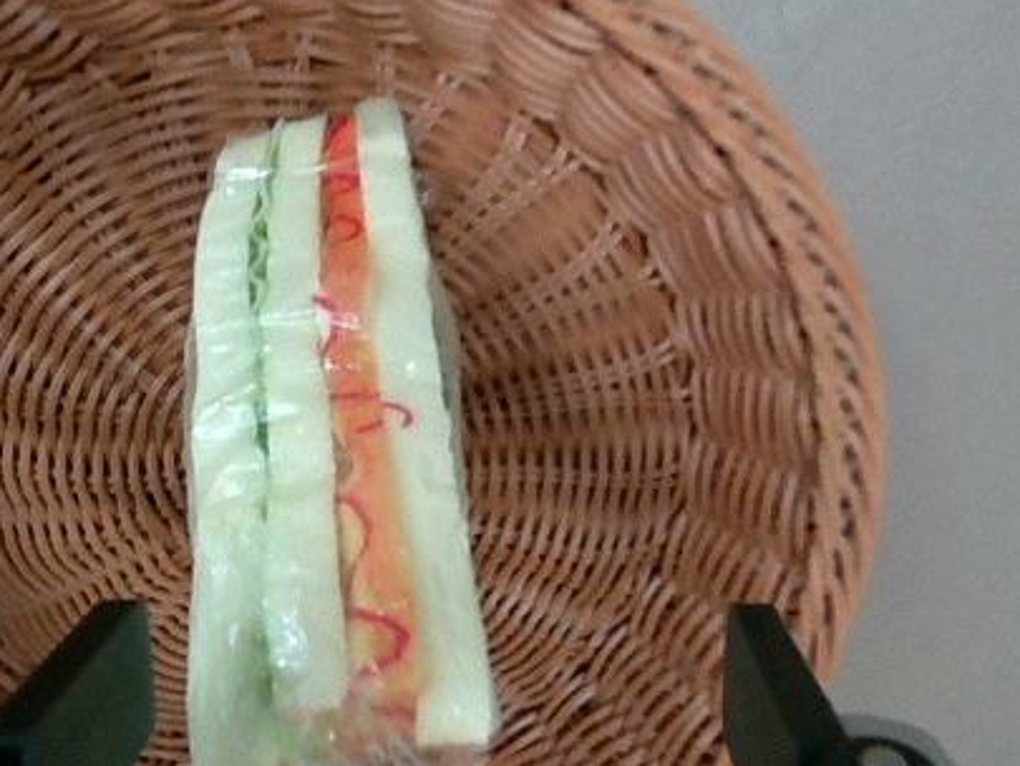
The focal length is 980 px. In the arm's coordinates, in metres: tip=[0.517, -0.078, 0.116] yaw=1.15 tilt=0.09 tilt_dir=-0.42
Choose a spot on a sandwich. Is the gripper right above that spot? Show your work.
Sandwich: pixel (336, 447)
Where the gripper would land: (446, 613)
Gap right in the picture ~ -0.021 m
Gap up in the picture ~ 0.021 m
Picture right, in the arm's axes = (cos(yaw), sin(yaw)) = (cos(1.15), sin(1.15)) = (0.408, 0.913)
Picture up, in the arm's axes = (-sin(yaw), cos(yaw)) = (-0.913, 0.408)
Move = gap right * picture right + gap up * picture up = -0.021 * (0.408, 0.913) + 0.021 * (-0.913, 0.408) = (-0.028, -0.011) m
New position = tip + move = (0.517, -0.078) + (-0.028, -0.011) = (0.489, -0.089) m
Length of the move = sqrt((-0.028)**2 + (-0.011)**2) = 0.030 m
Lined up (within 0.02 m)? 0.030 >= 0.02, so no
